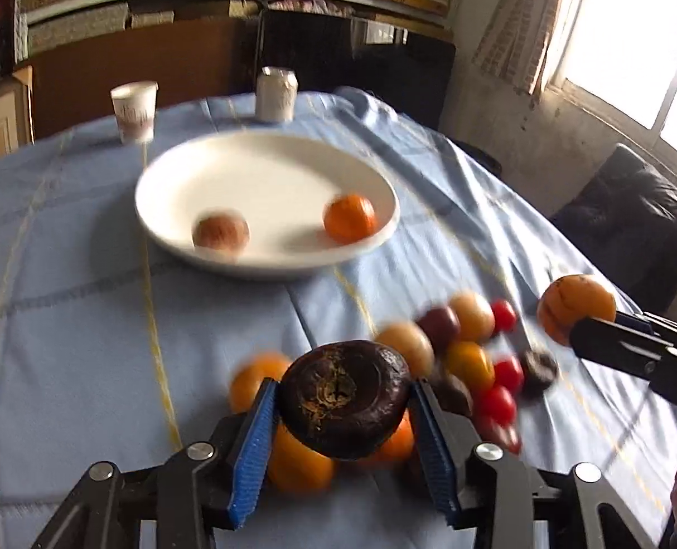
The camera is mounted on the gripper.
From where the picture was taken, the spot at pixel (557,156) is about 1.236 m away.
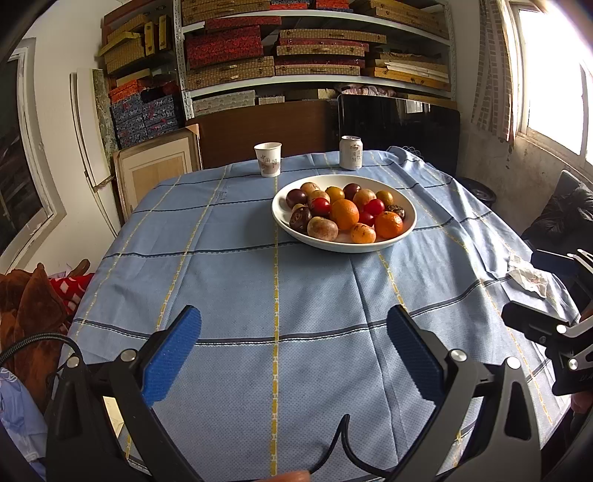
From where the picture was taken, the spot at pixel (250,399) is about 0.178 m away.
